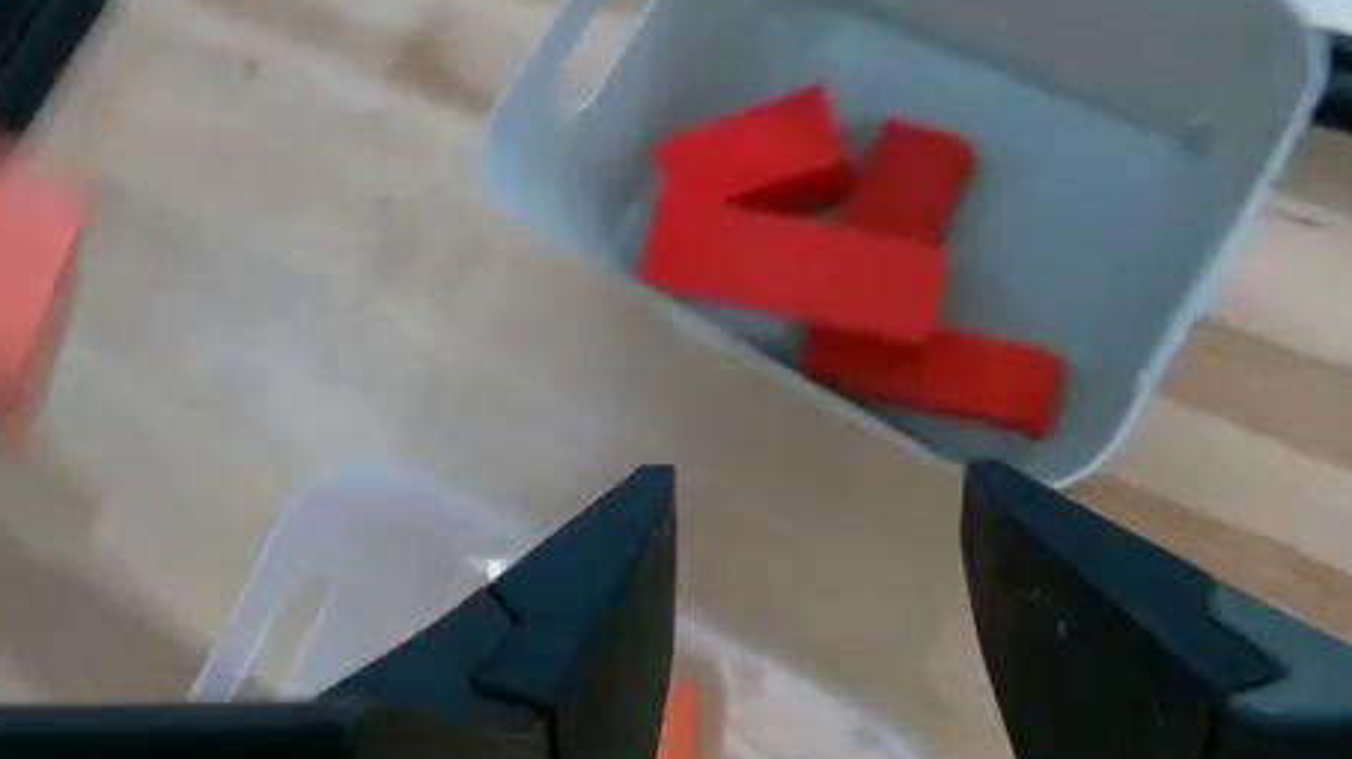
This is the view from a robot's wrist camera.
The length of the red block at (829,275) is about 91 mm.
Measured across, the red block at (829,275) comes to 29 mm.
In this image, the depth of the red block at (829,275) is roughly 290 mm.
